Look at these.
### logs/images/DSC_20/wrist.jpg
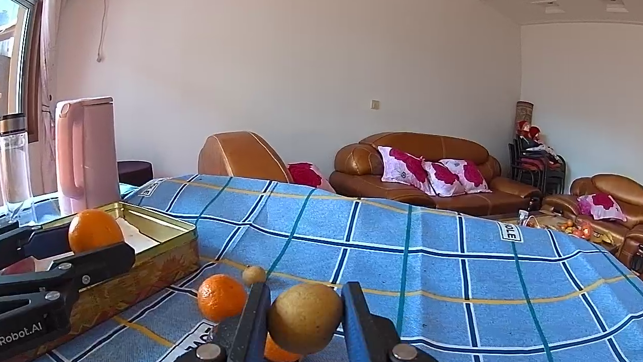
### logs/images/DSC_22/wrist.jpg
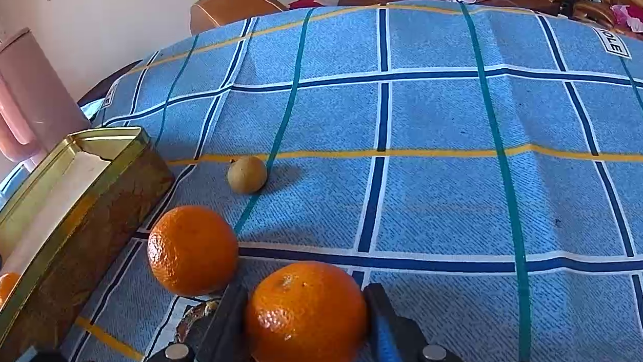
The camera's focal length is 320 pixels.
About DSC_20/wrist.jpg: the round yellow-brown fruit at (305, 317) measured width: 0.9 inches.
